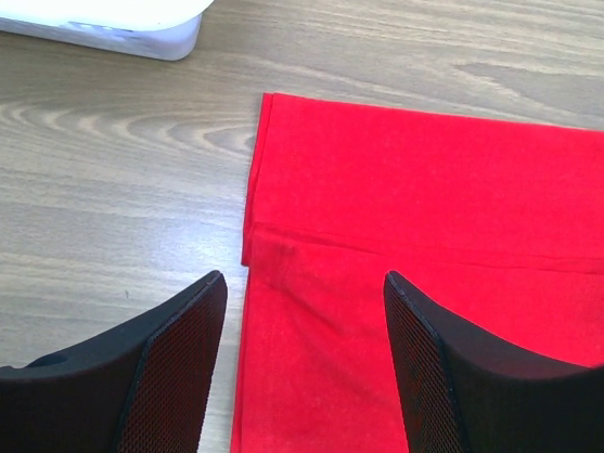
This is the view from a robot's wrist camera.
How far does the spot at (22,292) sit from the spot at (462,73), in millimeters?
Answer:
326 millimeters
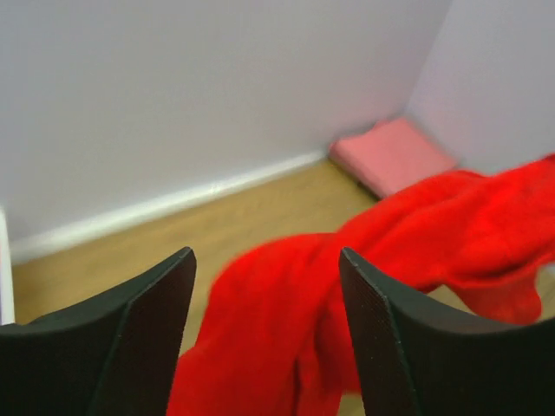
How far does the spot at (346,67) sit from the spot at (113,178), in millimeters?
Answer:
524 millimeters
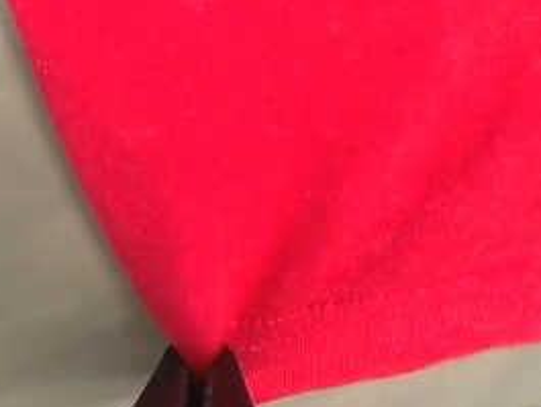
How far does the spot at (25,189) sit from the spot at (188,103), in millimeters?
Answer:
28 millimeters
